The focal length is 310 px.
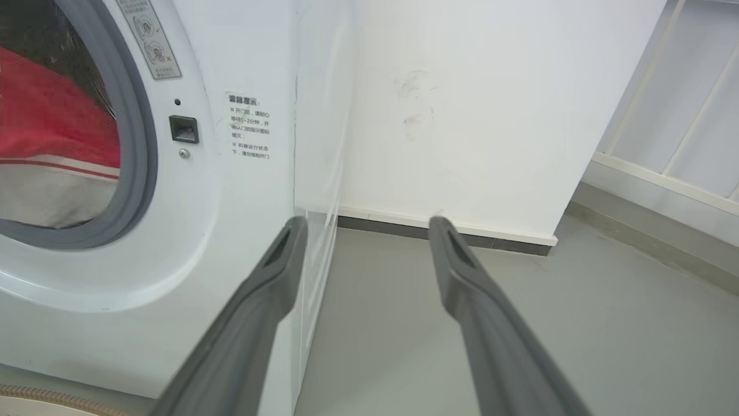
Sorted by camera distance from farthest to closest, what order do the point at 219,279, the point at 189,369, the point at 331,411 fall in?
1. the point at 331,411
2. the point at 219,279
3. the point at 189,369

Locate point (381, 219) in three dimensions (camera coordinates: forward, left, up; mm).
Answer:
(984, -38, -36)

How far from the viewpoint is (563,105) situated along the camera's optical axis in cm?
80.0

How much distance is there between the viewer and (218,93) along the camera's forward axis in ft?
0.739

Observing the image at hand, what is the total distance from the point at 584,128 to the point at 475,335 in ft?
3.163

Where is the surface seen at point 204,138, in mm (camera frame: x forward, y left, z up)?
(263, 142, 60)

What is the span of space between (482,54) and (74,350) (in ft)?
3.200

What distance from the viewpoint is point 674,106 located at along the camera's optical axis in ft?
3.689

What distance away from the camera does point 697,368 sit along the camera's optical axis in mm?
678

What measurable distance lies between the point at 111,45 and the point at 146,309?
0.283 metres

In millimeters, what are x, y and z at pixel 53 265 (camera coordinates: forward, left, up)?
(358, 390, -71)

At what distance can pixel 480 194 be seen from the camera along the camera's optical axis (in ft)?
3.049

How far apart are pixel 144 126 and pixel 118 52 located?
0.197ft

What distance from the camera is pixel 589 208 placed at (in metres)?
1.224

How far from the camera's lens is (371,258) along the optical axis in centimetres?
89.8

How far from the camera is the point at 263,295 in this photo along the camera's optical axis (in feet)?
0.260

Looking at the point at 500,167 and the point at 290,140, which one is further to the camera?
the point at 500,167

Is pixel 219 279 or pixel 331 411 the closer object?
pixel 219 279

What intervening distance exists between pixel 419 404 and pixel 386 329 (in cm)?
16.9

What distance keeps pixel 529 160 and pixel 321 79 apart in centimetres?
75.0

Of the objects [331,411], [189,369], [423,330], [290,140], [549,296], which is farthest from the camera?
[549,296]

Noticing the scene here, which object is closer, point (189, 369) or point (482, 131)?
point (189, 369)

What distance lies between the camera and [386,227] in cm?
100.6
